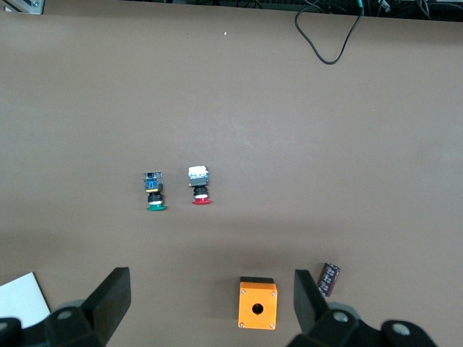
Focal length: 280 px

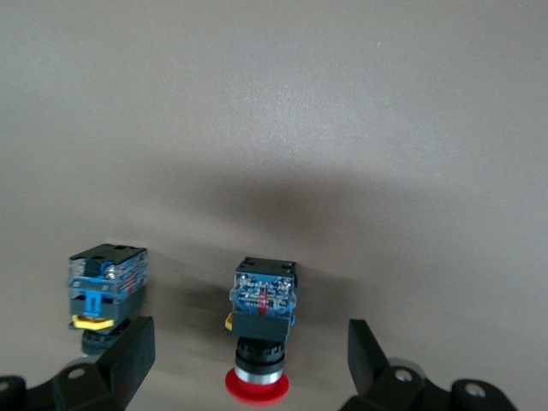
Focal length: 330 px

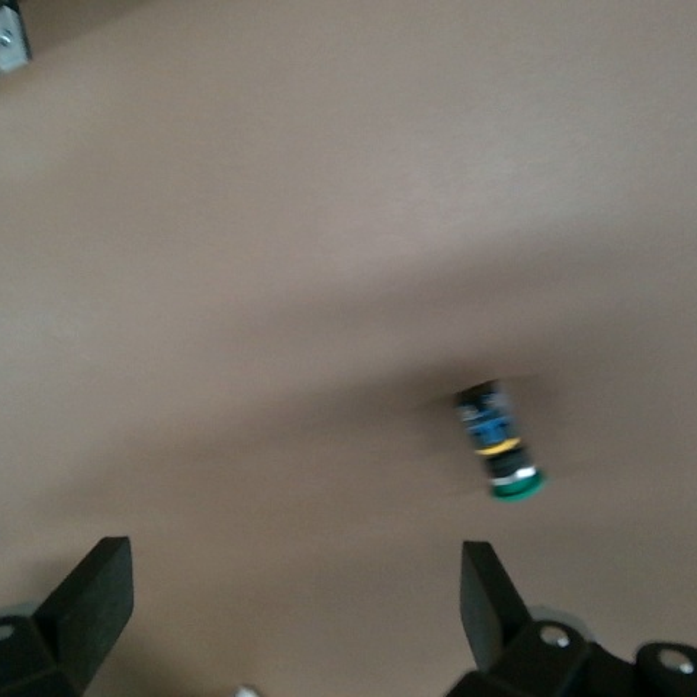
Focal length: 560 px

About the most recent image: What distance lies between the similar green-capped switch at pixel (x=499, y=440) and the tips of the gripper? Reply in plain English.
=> The distance separating the similar green-capped switch at pixel (x=499, y=440) from the fingertips is 242 mm.
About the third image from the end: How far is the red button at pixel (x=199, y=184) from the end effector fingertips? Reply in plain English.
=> The separation between the fingertips and the red button at pixel (x=199, y=184) measures 414 mm.
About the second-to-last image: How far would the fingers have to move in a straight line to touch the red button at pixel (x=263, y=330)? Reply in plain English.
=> The distance from the fingertips to the red button at pixel (x=263, y=330) is 22 mm.
